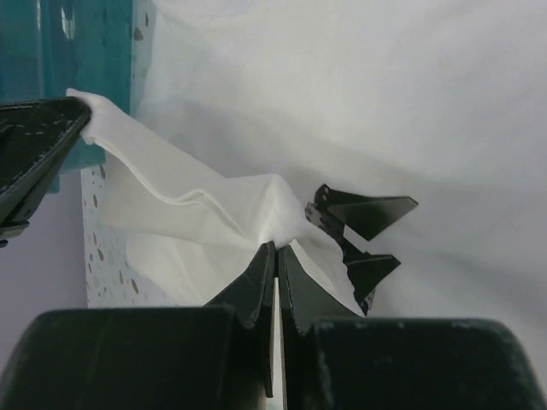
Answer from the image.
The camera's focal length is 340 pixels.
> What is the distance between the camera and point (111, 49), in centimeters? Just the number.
31.7
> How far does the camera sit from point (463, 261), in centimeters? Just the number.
15.1
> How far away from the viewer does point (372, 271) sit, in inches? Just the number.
7.2
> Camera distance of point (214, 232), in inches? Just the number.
7.4
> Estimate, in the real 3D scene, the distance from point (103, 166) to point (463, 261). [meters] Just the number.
0.422
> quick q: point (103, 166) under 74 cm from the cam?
yes
